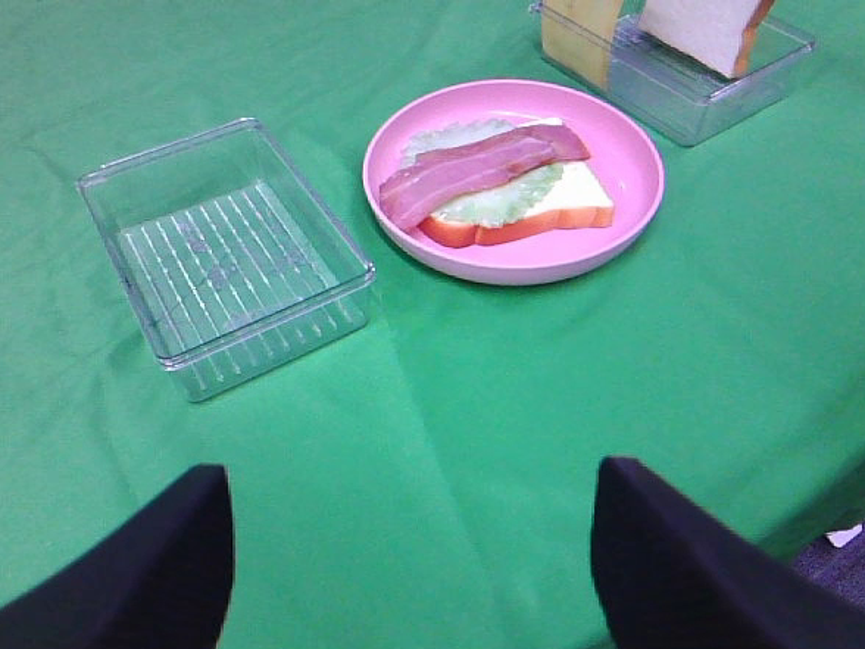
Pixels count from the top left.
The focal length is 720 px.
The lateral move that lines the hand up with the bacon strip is 30mm right.
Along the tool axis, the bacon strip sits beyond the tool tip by 411mm.
